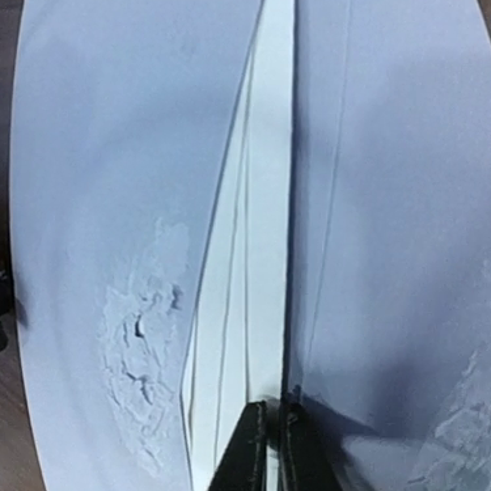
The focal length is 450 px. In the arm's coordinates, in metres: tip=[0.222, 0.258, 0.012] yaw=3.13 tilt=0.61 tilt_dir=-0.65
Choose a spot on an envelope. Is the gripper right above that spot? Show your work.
Envelope: pixel (406, 337)
Where the gripper would land: (272, 424)
Gap right in the image ≈ 0.029 m
Gap up in the image ≈ 0.027 m
Image right, in the arm's axes = (cos(yaw), sin(yaw)) = (cos(3.13), sin(3.13)) = (-1.000, 0.012)
Image up, in the arm's axes = (-sin(yaw), cos(yaw)) = (-0.012, -1.000)
Move = gap right × image right + gap up × image up = 0.029 × (-1.000, 0.012) + 0.027 × (-0.012, -1.000) = (-0.029, -0.027) m
Goal = tip + move = (0.222, 0.258) + (-0.029, -0.027) = (0.193, 0.231) m
Distance to move = √((-0.029)² + (-0.027)²) = 0.040 m
Lined up (within 0.02 m)? 0.040 ≥ 0.02, so no
